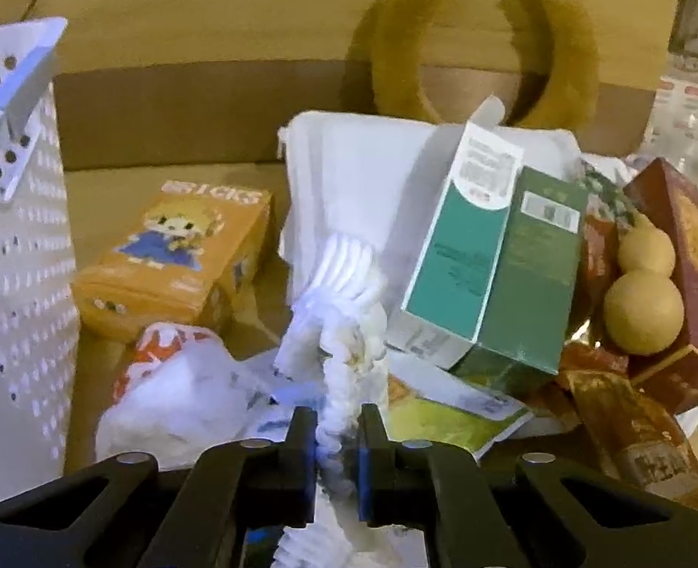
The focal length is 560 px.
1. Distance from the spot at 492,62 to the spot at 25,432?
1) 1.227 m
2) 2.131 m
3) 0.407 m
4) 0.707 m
3)
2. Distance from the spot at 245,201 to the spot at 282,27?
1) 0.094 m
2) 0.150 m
2)
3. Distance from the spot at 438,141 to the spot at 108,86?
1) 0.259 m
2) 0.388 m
1)
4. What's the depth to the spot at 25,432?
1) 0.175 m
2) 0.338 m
1)
